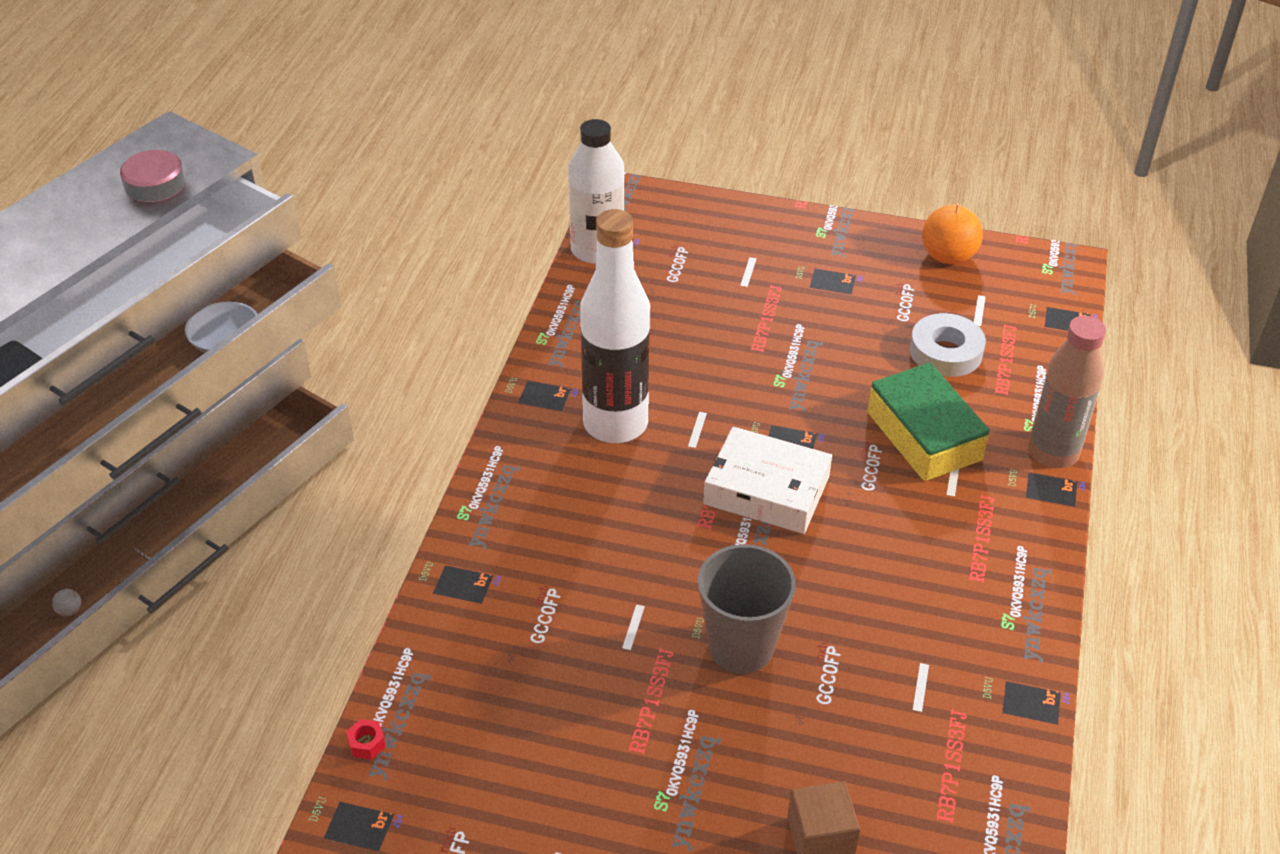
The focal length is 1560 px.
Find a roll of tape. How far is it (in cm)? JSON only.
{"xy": [952, 333], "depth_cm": 151.6}
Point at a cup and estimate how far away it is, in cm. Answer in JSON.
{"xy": [744, 594], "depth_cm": 125.8}
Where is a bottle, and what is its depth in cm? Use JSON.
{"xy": [615, 337], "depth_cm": 133.2}
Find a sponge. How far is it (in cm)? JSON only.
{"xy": [928, 421], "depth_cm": 139.0}
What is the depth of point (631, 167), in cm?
311.7
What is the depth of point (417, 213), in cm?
300.6
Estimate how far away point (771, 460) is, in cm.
136.9
